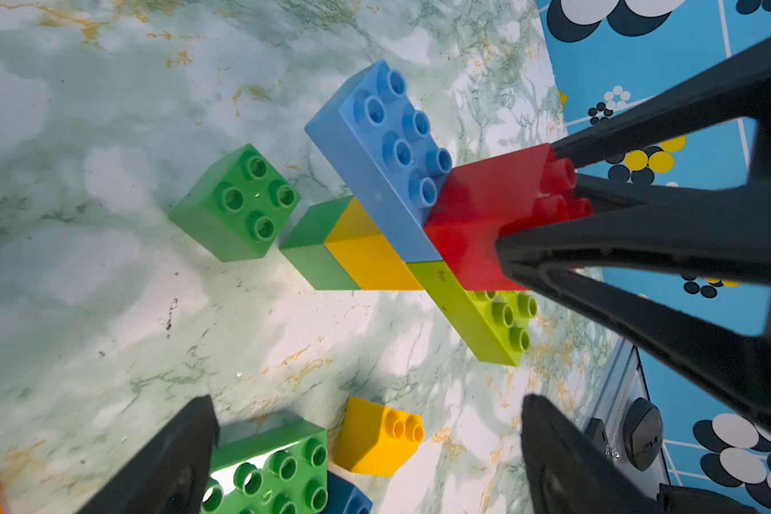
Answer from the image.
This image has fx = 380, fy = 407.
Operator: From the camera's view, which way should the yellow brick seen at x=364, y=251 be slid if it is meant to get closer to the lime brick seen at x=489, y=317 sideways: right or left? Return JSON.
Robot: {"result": "right"}
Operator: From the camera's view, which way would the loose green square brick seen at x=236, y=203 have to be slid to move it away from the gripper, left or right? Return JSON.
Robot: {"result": "left"}
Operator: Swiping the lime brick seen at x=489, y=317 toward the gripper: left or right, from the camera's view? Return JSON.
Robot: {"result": "left"}
